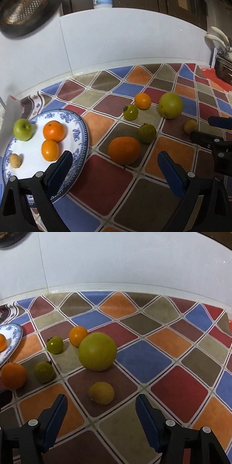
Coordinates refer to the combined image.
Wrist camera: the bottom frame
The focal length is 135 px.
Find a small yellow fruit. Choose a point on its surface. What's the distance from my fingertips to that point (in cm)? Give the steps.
Where the fingertips would meet: at (102, 397), depth ≈ 12.9 cm
Small yellow fruit: at (101, 392), depth ≈ 13.8 cm
Forward = object depth - fingertip depth = 13.8 - 12.9 = 0.9 cm
Right of the fingertips ≈ -0.1 cm
Down from the fingertips ≈ -0.2 cm
Distance = √(forward² + right² + down²) = √(0.9² + (-0.1)² + (-0.2)²) = 0.9 cm
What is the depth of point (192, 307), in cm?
26.6
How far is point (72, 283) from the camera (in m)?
0.316
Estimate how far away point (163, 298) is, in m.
0.275
